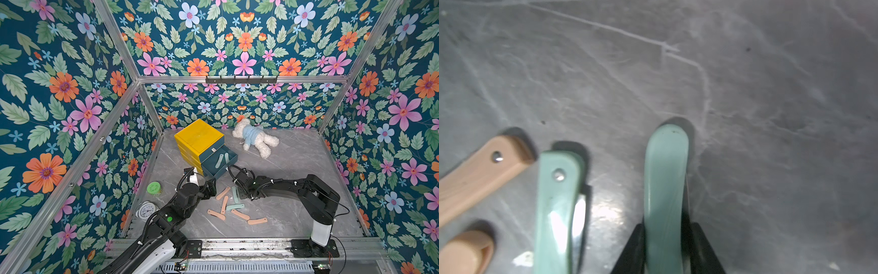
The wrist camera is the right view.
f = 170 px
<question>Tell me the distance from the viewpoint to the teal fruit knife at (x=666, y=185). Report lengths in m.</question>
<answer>0.079</answer>
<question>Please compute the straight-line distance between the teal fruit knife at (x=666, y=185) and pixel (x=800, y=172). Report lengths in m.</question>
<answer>0.070</answer>
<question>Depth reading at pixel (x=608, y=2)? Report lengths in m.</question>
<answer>0.082</answer>
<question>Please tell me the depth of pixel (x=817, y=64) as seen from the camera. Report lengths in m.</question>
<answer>0.083</answer>
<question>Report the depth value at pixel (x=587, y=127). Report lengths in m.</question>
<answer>0.086</answer>
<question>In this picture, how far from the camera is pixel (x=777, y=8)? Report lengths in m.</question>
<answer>0.082</answer>
